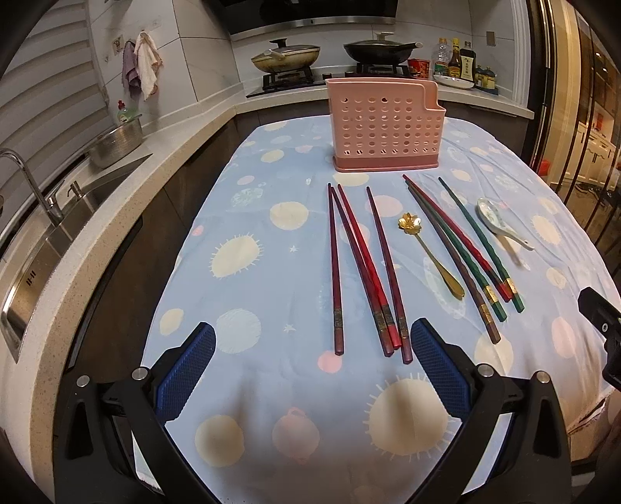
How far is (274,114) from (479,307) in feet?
2.836

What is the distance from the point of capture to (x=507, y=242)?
8.85 inches

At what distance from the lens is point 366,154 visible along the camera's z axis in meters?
0.341

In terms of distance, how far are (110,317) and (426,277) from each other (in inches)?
17.01

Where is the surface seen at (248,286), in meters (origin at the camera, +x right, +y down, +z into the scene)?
(-0.063, 0.035, 0.235)

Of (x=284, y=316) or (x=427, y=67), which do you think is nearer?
(x=284, y=316)

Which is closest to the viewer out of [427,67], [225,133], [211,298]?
[211,298]

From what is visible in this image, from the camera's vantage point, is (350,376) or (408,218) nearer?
(350,376)

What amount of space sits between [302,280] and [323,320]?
1.90 inches

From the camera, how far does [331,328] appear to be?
194 millimetres

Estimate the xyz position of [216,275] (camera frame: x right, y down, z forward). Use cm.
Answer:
(-10.5, 2.6, 25.0)

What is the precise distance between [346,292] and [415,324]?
0.371 feet

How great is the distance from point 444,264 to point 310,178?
0.231 metres

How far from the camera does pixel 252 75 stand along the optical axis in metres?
1.088

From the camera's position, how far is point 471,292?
0.628 ft

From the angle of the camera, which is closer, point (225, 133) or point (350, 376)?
point (350, 376)

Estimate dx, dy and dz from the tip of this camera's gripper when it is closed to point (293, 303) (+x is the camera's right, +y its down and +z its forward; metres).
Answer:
(-0.016, 0.013, 0.085)

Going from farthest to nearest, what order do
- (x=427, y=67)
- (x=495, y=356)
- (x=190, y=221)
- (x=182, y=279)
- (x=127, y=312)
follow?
1. (x=427, y=67)
2. (x=190, y=221)
3. (x=127, y=312)
4. (x=182, y=279)
5. (x=495, y=356)

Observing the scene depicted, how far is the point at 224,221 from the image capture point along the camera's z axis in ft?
1.032

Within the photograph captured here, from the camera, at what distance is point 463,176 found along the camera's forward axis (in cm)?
32.9

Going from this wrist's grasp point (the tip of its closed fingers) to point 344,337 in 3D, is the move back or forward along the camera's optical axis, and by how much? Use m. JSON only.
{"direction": "forward", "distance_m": 0.056}

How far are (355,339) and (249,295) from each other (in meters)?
0.109

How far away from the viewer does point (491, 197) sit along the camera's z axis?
285mm

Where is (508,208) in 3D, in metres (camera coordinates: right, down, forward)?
(0.297, -0.066, 0.265)

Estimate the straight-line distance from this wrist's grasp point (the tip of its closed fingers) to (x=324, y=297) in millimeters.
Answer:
87

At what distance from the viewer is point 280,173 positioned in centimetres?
38.3

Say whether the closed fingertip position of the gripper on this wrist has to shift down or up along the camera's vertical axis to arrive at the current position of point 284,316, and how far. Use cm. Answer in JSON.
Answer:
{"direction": "down", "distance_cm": 2.3}
